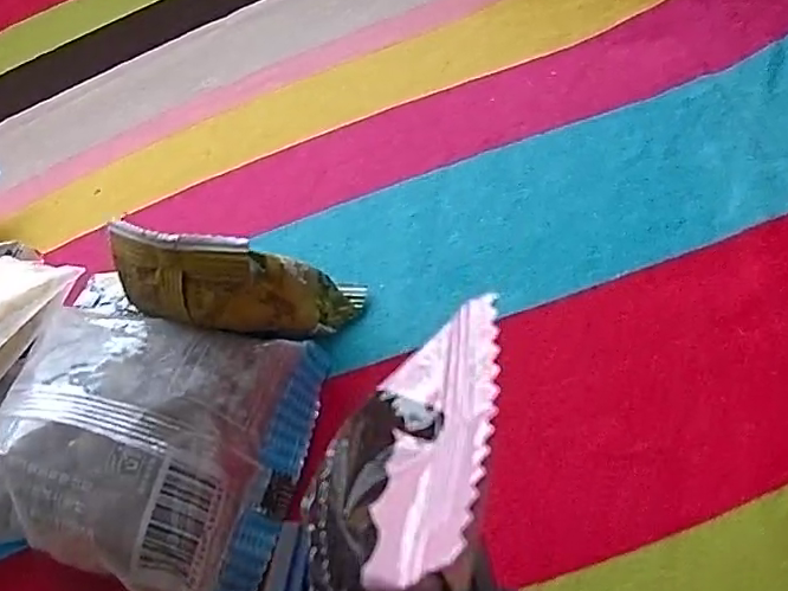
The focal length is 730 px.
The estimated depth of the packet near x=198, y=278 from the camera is 16 cm.
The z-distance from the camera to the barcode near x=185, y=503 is 15 cm.
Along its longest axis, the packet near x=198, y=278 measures 7 cm.
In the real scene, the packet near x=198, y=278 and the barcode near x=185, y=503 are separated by 5 cm, point to point.
